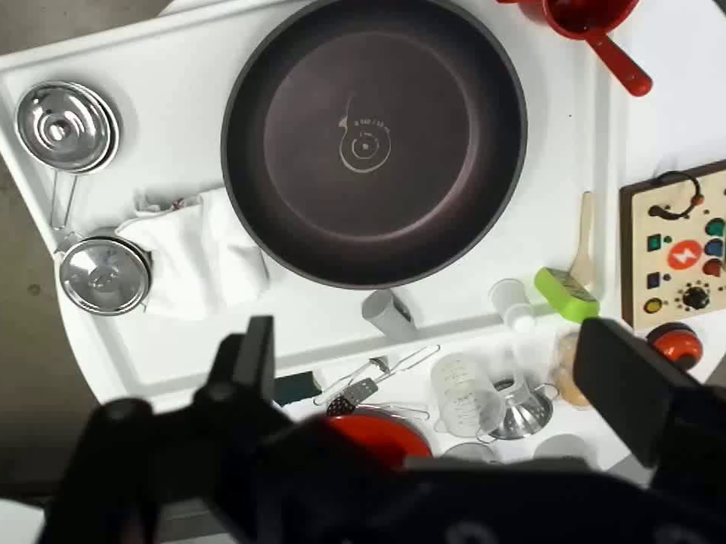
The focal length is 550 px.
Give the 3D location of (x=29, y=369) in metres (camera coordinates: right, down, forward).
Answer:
(-1.006, 0.296, 1.601)

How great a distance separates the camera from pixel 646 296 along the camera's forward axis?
70.7cm

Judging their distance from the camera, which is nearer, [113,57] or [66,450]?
[113,57]

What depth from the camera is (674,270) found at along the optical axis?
2.288 ft

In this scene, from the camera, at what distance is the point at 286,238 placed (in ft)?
2.062

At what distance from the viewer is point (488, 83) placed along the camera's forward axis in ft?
1.860

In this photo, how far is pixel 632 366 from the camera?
138 millimetres

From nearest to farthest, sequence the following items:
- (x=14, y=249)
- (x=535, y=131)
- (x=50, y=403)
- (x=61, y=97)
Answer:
(x=61, y=97) < (x=535, y=131) < (x=14, y=249) < (x=50, y=403)

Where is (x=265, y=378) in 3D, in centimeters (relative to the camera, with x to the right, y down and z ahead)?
(-2.3, 2.5, 12.9)

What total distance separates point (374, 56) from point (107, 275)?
15.16 inches

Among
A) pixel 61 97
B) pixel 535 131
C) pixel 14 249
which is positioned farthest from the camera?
pixel 14 249

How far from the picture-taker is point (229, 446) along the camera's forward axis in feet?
0.338

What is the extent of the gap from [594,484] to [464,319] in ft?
2.121

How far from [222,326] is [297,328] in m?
0.098

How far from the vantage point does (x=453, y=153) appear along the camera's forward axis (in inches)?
24.68

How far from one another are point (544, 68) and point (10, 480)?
80.63 inches

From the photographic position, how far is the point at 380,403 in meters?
0.789

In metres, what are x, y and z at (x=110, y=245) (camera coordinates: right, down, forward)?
(-0.284, -0.029, 0.603)

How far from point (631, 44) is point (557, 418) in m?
0.509

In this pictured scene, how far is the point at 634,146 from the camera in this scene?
647 mm

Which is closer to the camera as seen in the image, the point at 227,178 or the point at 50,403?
the point at 227,178

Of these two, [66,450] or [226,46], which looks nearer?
[226,46]

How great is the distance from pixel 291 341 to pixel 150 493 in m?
0.638
